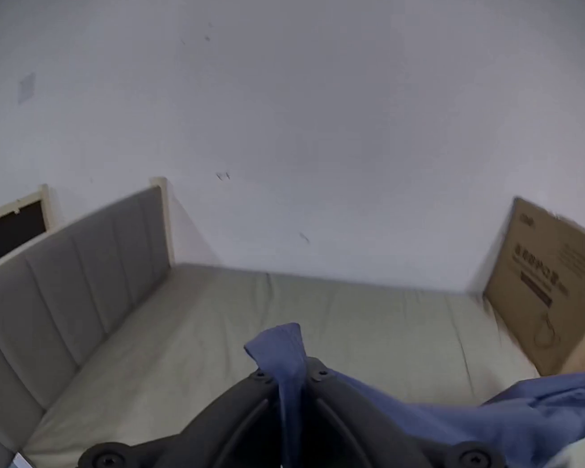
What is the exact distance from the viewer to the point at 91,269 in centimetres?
56.3

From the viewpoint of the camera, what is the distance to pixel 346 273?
105.2 cm

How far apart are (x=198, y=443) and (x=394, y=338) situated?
2.645ft

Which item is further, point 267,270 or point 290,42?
point 267,270

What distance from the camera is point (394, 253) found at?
3.283ft

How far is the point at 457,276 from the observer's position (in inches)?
39.72

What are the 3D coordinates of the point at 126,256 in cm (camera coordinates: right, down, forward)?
(-54.9, 6.5, 72.7)

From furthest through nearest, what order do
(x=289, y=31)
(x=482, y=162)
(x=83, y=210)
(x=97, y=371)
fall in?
(x=83, y=210), (x=482, y=162), (x=289, y=31), (x=97, y=371)

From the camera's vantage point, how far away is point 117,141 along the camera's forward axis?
36.08 inches

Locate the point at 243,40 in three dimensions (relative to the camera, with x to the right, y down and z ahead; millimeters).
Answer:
(-173, -716, 754)

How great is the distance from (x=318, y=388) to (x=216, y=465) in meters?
0.045

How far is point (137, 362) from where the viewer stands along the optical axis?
545mm

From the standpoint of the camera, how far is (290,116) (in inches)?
33.52

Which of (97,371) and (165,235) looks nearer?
(97,371)

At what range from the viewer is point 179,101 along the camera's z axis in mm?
851

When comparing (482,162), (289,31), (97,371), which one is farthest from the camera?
(482,162)

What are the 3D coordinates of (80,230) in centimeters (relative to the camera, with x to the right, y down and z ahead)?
(-56.3, -2.2, 52.4)

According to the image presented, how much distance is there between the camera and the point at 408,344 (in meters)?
0.696

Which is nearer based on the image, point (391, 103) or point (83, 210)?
point (391, 103)

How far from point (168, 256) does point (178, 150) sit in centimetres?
44.8

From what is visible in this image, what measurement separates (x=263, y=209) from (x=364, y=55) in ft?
2.293

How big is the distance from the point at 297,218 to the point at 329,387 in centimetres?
91.6

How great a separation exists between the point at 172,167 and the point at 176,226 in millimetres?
256
